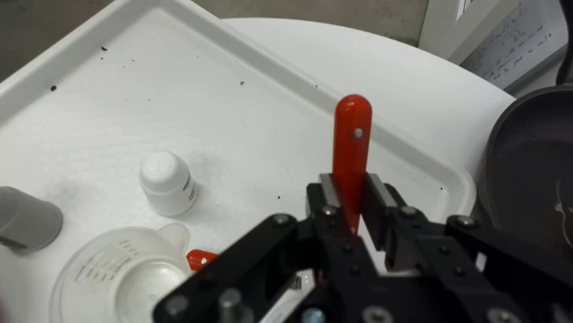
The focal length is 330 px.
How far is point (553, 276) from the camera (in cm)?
9.5
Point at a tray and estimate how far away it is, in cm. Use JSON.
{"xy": [164, 82], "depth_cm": 36.7}
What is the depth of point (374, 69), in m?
0.42
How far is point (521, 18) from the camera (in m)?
1.06
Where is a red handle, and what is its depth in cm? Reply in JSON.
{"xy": [352, 115], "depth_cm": 15.2}
